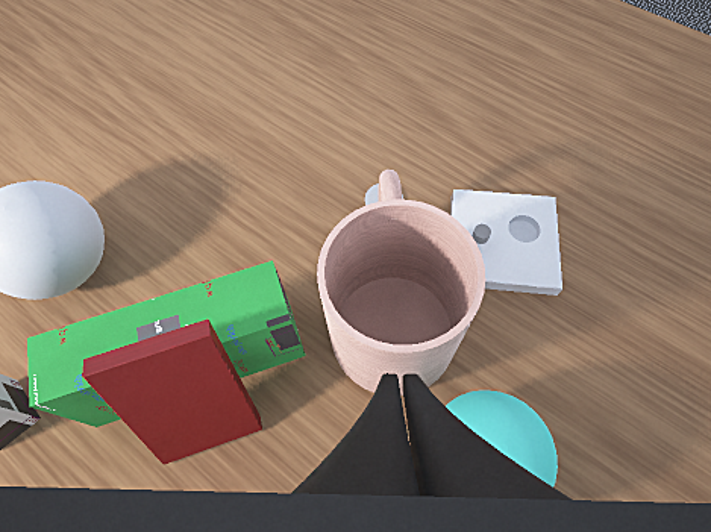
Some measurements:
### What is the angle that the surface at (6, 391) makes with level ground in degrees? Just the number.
90

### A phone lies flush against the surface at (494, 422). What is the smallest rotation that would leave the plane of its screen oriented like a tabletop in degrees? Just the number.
23

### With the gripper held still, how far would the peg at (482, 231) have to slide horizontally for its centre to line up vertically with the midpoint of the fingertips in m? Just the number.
0.135

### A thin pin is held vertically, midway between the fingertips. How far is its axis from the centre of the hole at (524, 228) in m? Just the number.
0.153

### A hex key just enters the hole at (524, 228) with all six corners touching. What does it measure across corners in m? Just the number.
0.019

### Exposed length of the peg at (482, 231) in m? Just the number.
0.007

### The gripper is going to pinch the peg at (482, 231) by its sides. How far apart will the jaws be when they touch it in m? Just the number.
0.010

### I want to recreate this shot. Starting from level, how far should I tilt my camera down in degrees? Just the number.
65

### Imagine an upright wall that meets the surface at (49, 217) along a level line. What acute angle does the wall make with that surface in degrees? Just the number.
52

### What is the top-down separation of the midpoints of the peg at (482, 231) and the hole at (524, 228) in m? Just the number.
0.027

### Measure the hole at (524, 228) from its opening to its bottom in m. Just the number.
0.006

